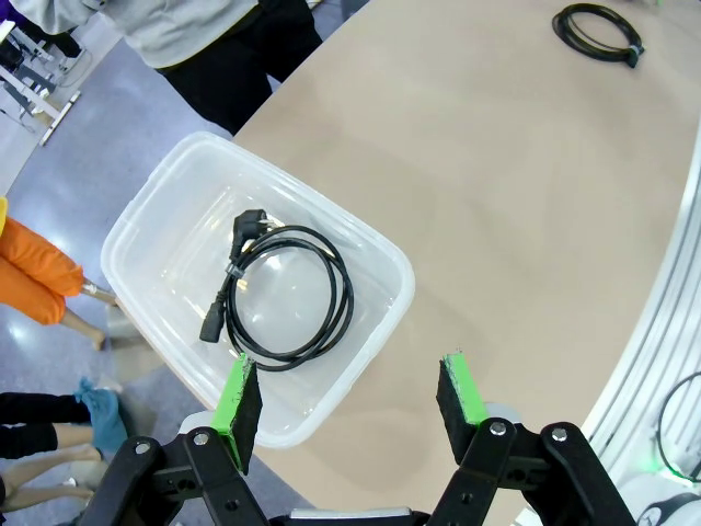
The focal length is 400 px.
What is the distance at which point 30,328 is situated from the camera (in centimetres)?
176.1

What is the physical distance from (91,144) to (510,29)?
2.47 meters

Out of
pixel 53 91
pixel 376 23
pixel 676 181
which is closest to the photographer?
pixel 676 181

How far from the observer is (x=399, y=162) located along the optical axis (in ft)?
1.60

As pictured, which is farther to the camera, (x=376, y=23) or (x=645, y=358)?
(x=376, y=23)

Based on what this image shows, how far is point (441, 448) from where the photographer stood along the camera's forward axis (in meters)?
0.38

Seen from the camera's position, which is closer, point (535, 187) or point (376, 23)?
point (535, 187)

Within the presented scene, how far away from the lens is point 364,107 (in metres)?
0.53

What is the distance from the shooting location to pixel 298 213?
45.1 centimetres

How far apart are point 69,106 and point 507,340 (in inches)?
127.23

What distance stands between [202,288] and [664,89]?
2.483ft

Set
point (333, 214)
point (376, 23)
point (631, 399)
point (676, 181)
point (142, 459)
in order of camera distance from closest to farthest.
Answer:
point (142, 459) < point (333, 214) < point (676, 181) < point (631, 399) < point (376, 23)

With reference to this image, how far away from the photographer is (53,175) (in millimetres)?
2087

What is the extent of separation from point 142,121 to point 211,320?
2073 mm

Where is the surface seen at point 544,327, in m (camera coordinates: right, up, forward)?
(0.212, -0.060, 0.392)

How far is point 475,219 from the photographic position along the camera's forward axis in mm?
444

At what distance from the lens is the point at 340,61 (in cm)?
56.6

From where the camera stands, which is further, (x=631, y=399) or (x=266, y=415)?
(x=631, y=399)

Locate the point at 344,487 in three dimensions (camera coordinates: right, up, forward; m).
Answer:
(-0.005, -0.233, 0.388)

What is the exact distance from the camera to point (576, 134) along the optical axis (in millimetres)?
447

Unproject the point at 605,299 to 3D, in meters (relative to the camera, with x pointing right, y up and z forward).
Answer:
(0.289, -0.032, 0.383)

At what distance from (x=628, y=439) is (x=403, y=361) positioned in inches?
15.21

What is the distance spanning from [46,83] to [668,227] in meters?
3.77
